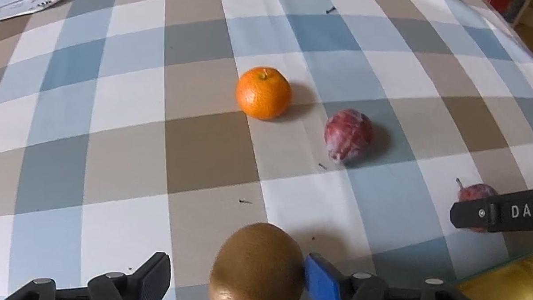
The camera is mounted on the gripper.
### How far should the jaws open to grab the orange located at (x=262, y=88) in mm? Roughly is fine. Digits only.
41

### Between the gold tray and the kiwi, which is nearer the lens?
kiwi

